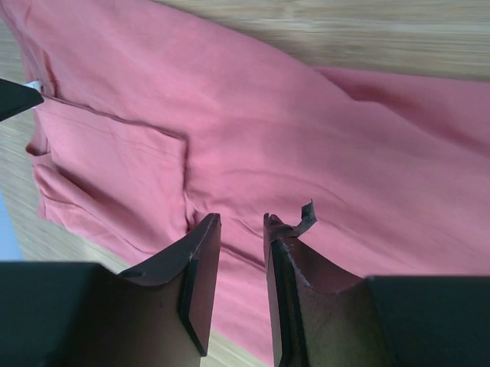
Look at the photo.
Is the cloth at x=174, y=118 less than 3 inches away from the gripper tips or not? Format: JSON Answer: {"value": false}
